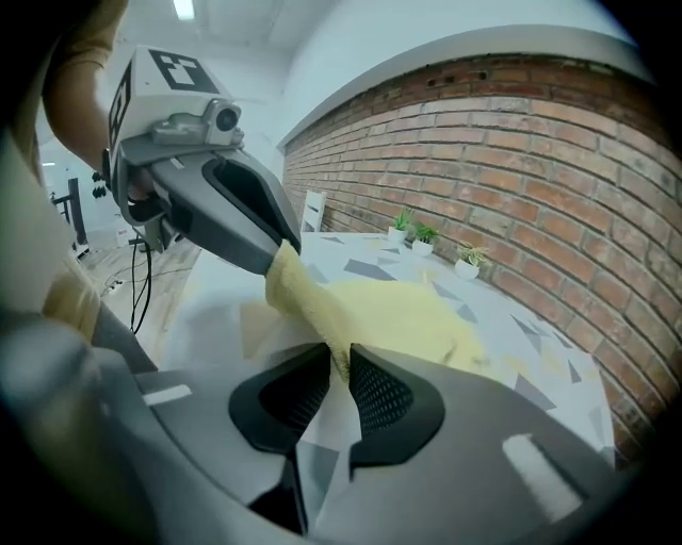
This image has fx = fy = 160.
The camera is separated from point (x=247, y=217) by 0.081m.
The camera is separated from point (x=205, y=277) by 0.194m.
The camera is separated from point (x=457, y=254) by 0.414m.
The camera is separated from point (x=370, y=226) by 0.720m.
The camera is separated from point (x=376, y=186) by 0.658m.
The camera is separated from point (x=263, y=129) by 1.706m.
